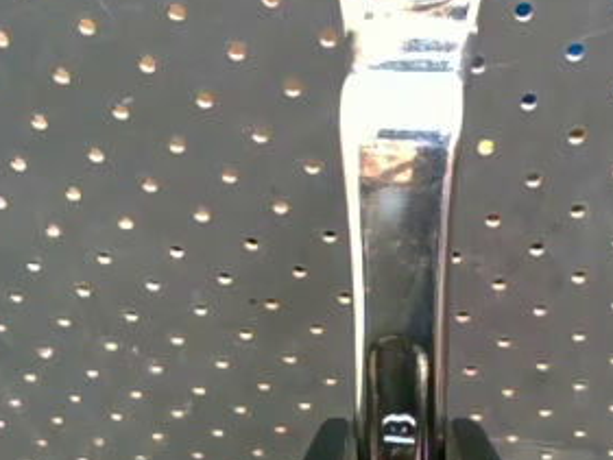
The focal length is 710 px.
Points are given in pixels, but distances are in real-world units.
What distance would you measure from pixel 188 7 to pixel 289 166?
0.178 feet

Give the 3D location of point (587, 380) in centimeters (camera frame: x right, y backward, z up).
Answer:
(10.3, -25.1, -5.5)

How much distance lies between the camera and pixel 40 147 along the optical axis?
225mm

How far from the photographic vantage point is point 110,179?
0.228 meters

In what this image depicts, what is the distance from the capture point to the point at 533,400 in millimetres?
261

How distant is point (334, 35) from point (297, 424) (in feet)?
0.529

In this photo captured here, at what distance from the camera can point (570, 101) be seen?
0.189 m

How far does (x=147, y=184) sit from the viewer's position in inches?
9.02

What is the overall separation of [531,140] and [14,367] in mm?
213

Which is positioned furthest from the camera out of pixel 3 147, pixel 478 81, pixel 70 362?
pixel 70 362

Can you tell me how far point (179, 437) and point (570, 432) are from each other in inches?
6.20

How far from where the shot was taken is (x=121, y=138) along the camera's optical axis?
219 millimetres

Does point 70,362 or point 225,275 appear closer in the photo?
point 225,275

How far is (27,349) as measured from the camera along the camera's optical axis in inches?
11.05

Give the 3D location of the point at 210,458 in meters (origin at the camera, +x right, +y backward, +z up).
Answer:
(-0.039, -0.307, -0.096)

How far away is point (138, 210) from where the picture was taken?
0.234 metres

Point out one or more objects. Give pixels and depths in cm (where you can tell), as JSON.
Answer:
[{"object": "pegboard", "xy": [27, 203], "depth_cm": 23.9}, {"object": "shiny steel wrench", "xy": [406, 184]}]

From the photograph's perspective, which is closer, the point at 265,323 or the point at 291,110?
the point at 291,110
